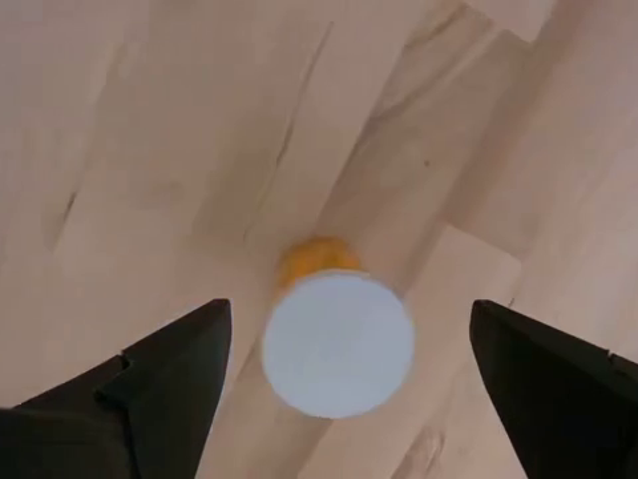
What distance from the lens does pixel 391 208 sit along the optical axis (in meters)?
0.18

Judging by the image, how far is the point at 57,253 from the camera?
17.2 cm

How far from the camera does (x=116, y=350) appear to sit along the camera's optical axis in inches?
7.21

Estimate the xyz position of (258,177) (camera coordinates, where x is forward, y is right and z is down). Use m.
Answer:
(0.173, -0.024, -0.025)

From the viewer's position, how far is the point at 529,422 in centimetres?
8.3

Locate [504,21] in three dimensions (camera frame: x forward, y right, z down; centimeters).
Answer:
(16.9, 7.3, -8.5)

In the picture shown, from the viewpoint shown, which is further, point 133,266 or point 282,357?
point 133,266

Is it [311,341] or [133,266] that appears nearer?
[311,341]

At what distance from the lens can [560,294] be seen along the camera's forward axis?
196 millimetres

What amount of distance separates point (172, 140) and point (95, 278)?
65 millimetres

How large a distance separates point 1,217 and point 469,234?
19.0cm

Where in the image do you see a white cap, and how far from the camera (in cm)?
(335, 343), 12.0 cm

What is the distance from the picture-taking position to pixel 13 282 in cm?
17.3

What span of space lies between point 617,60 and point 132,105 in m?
0.20

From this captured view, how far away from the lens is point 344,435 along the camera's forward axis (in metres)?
0.20

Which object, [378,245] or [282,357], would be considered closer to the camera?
[282,357]

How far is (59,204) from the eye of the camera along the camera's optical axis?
0.17 m

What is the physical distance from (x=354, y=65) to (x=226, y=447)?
17.6 cm
